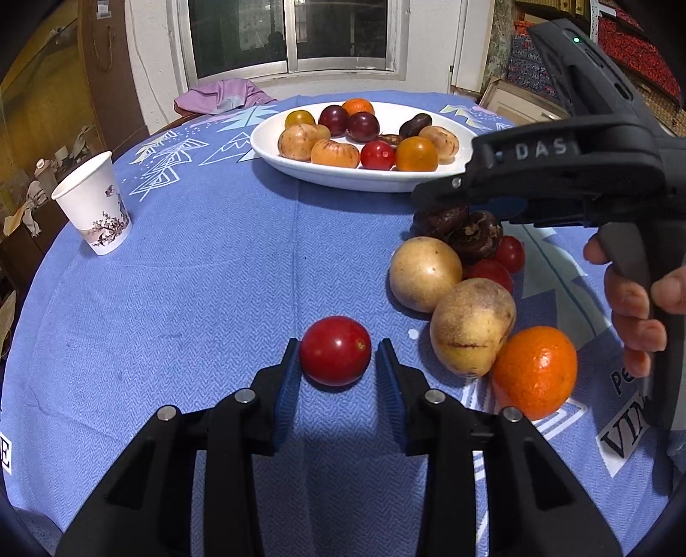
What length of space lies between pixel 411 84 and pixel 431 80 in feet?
0.425

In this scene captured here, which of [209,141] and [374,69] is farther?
[374,69]

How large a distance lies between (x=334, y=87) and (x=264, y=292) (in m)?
1.373

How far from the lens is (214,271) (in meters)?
0.164

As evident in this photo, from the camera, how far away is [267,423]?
0.067 m

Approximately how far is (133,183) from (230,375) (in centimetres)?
33.8

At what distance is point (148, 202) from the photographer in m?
0.233

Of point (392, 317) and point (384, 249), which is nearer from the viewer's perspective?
point (392, 317)

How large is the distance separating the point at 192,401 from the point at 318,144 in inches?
8.13

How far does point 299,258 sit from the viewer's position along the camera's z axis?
170mm

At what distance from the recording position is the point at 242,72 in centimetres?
99.0

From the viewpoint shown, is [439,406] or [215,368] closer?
[439,406]

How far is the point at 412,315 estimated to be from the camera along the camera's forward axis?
0.143 m

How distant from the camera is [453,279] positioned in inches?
5.02

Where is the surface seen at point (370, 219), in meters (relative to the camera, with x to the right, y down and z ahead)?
(0.024, -0.048, 0.195)

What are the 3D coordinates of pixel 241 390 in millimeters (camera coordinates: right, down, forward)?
(-33, 36, 79)

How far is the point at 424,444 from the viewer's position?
6.4 centimetres

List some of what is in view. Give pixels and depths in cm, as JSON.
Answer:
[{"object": "red tomato", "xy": [335, 350], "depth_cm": 10.5}]
